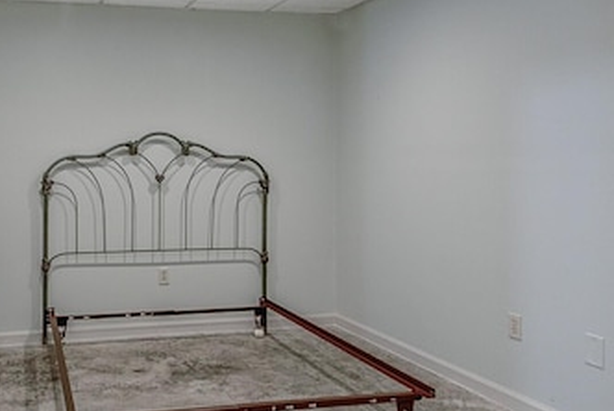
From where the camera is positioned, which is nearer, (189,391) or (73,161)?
(189,391)

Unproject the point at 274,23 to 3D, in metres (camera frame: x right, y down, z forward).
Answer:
(-0.23, -1.28, 5.48)

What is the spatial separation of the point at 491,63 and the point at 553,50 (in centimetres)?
47

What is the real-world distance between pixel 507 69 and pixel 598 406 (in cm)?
157

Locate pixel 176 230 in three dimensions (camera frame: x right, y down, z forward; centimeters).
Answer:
(-90, 17, 532)

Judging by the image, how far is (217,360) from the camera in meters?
4.62

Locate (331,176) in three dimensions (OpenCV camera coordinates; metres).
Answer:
(0.18, -0.21, 5.66)

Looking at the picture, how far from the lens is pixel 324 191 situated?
18.5 ft

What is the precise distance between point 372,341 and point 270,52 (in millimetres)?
2127

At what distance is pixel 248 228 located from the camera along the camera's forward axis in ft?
18.0

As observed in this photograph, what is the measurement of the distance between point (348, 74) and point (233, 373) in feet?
7.42

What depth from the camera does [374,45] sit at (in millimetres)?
5007

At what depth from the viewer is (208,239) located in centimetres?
540

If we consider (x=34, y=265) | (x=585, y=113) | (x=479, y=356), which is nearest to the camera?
(x=585, y=113)

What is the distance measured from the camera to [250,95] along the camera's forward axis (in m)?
5.46

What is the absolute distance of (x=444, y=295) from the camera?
422 cm

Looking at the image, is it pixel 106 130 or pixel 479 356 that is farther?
pixel 106 130

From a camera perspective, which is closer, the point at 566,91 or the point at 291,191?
the point at 566,91

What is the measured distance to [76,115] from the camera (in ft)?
16.8

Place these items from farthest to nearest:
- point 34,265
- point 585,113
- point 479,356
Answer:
point 34,265, point 479,356, point 585,113

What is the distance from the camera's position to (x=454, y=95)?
4124 millimetres

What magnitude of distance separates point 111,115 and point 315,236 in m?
1.66

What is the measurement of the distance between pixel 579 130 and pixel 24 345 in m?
3.64
